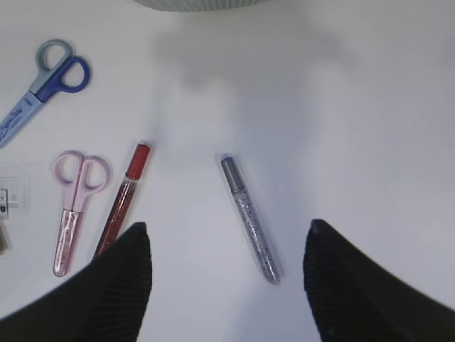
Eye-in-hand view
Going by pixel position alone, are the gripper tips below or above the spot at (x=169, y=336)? In the image, the gripper tips are above the spot at (x=169, y=336).
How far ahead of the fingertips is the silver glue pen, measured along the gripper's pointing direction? 17.7 cm along the approach axis.
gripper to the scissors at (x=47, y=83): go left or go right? Left, that's it.
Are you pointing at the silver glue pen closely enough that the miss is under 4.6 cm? no
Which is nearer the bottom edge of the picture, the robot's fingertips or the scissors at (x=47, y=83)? The robot's fingertips are nearer the bottom of the picture than the scissors at (x=47, y=83).
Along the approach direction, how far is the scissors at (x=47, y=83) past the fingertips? Estimated 23.2 cm.
